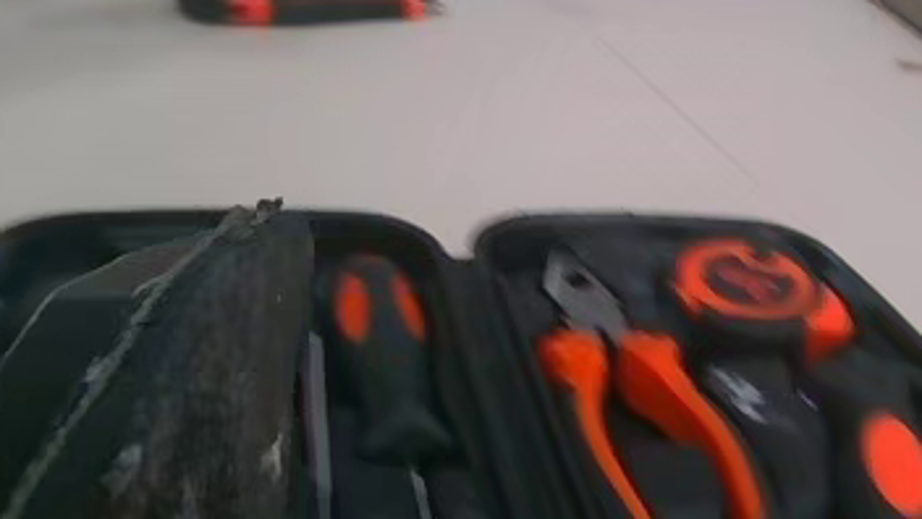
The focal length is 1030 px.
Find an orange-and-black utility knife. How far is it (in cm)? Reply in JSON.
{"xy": [229, 3], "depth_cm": 56.0}
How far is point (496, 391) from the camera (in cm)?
28.4
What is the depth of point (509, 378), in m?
0.290
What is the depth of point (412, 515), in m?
0.247
